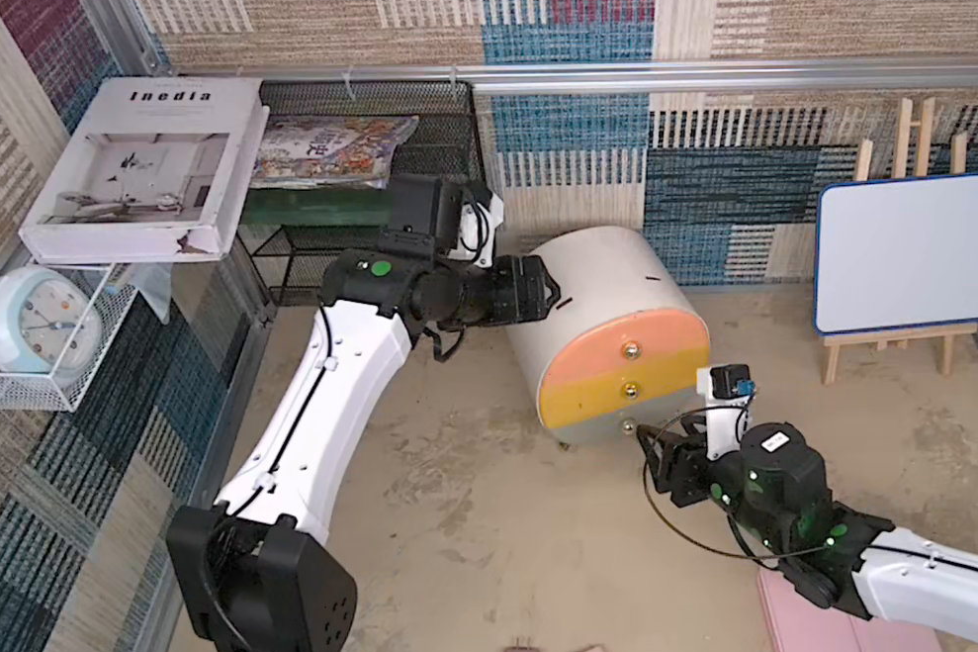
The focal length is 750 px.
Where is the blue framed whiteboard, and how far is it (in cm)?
(891, 252), 103.0 cm
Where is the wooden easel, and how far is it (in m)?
(835, 344), 1.078 m
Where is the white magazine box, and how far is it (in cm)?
(168, 163), 77.2 cm
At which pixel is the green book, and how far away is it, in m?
(295, 207), 0.973 m
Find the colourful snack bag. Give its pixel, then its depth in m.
(295, 151), 0.857 m
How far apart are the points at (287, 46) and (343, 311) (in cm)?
54.4
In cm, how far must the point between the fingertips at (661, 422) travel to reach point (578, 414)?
13.9
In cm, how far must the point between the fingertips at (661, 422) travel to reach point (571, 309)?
17.2
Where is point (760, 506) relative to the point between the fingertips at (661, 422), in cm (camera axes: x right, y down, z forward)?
7.2, 5.9, -17.6
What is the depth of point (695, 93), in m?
1.008
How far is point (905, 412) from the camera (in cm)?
108.9
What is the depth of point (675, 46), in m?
0.952
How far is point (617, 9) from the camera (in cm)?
91.0
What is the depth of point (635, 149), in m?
1.073
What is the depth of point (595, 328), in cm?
85.5
